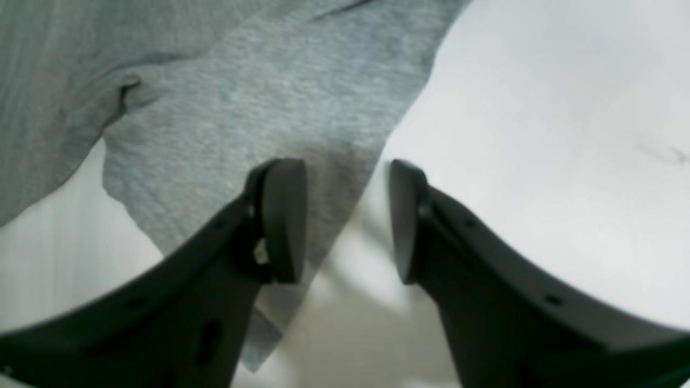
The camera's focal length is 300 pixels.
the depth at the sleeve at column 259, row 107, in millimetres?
Roughly 161 millimetres
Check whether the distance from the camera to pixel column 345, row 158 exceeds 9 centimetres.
Yes
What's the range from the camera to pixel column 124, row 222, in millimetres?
Roughly 204 millimetres
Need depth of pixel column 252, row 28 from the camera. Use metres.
Roughly 0.165 metres
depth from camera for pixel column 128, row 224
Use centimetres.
Roughly 20.3 centimetres
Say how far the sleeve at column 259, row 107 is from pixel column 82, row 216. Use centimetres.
Roughly 17.9 centimetres
